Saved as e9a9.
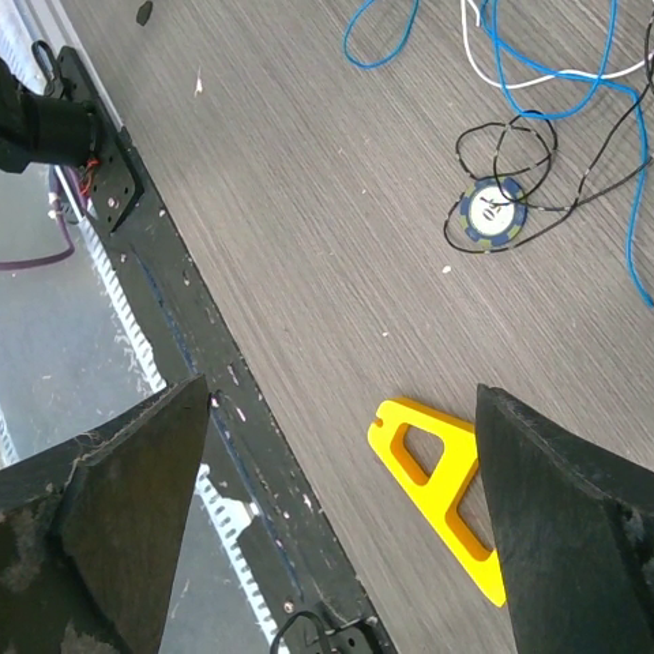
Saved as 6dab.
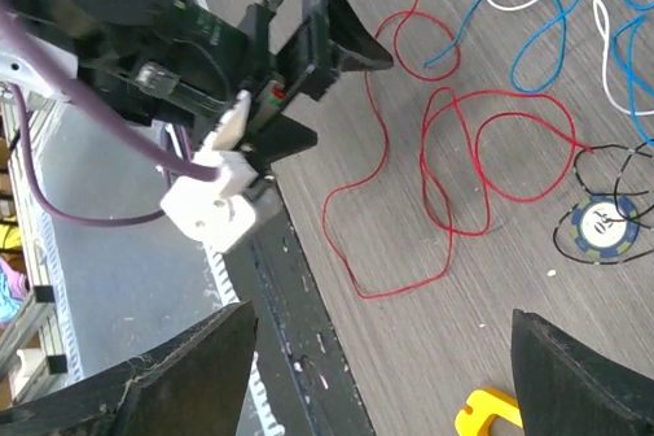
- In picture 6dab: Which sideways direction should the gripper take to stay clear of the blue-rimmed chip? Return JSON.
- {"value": "left"}
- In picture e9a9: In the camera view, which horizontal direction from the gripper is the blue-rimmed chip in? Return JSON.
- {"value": "right"}
